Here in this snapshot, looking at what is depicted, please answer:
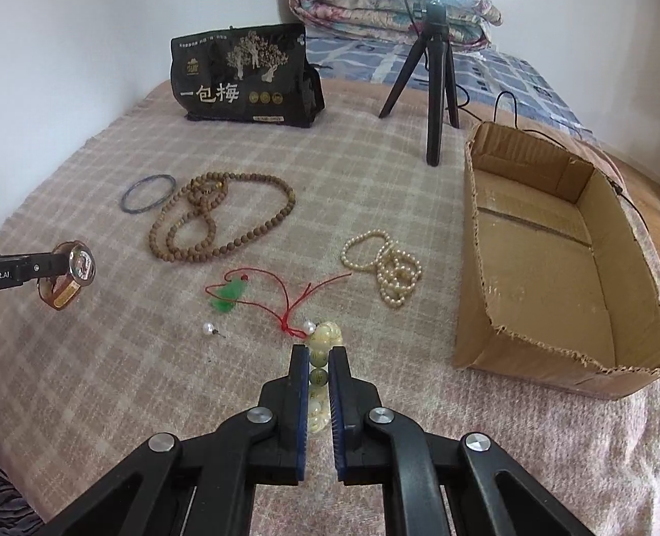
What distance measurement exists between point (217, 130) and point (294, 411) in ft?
1.409

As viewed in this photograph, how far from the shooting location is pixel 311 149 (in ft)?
1.168

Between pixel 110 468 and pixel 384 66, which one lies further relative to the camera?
pixel 384 66

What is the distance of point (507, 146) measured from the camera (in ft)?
0.966

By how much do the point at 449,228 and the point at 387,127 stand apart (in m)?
0.205

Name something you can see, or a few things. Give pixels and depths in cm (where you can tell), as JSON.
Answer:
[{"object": "pale bead bracelet", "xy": [323, 365]}, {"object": "plaid blanket", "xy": [105, 375], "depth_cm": 18.2}, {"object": "pearl strand", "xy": [387, 269]}, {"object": "blue bangle", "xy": [147, 194]}, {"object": "wooden bead necklace", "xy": [218, 223]}]

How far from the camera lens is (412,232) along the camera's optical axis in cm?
26.8

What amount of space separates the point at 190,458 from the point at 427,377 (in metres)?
0.160

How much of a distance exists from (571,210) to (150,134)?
605mm

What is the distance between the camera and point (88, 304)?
0.726 feet

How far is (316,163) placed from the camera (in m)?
0.336

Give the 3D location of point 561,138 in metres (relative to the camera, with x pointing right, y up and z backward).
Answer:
(0.426, 0.235, -0.426)

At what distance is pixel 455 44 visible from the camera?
0.836 meters

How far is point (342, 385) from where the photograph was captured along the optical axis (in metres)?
0.092

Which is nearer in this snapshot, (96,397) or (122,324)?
(96,397)

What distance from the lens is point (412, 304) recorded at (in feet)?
0.727

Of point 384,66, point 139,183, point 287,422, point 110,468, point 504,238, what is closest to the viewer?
point 287,422

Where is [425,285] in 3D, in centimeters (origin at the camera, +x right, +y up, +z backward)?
(7.2, -1.3, -23.1)
